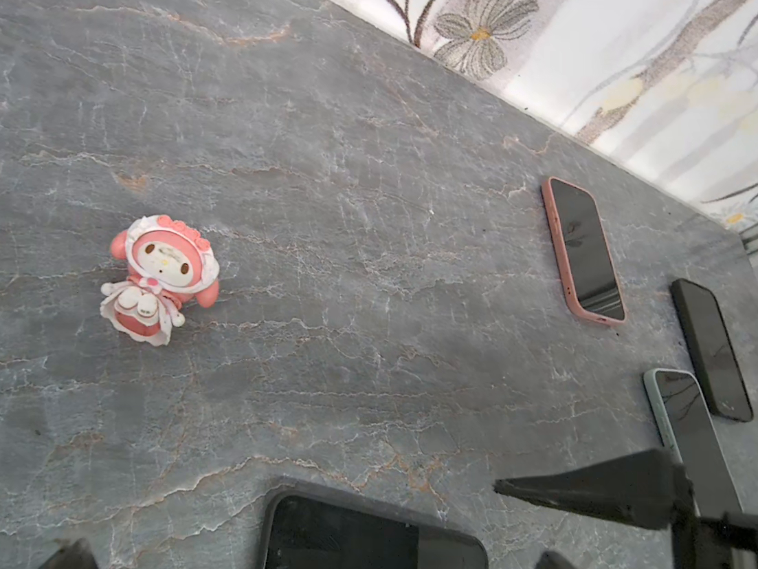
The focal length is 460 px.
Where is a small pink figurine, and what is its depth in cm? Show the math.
Position in the image: (165, 253)
Opposite edges: (118, 234), (180, 308)
Apparent span = √((180 − 118)² + (308 − 234)²) = 97 px
Actual span ≈ 4.9 cm
Distance from the camera = focal length × actual span ÷ apparent span = 460 × 4.9 ÷ 97 = 23.2 cm
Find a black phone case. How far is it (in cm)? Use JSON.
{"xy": [678, 299], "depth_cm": 52.9}
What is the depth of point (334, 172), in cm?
36.7
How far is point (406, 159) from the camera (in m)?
0.414
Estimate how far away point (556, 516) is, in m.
0.338
